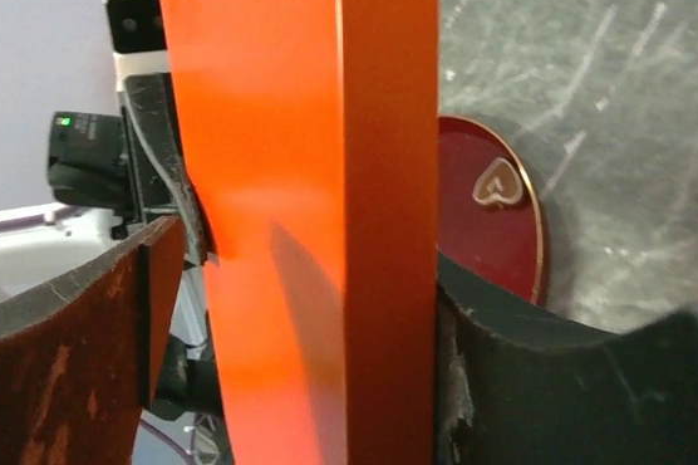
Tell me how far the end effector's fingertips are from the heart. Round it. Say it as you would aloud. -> Fourteen inches.
